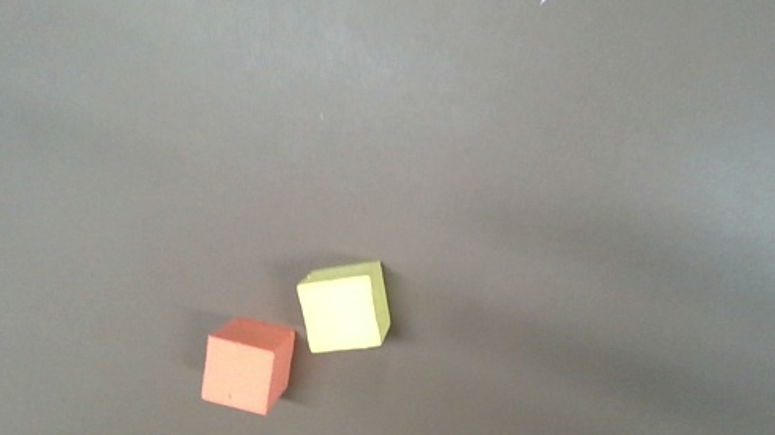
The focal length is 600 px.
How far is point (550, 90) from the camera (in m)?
0.494
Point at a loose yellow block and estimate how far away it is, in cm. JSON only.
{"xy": [344, 309], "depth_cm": 49.4}
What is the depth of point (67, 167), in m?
0.567
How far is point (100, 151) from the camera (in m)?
0.559
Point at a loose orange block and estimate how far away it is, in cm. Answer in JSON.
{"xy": [247, 365], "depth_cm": 51.4}
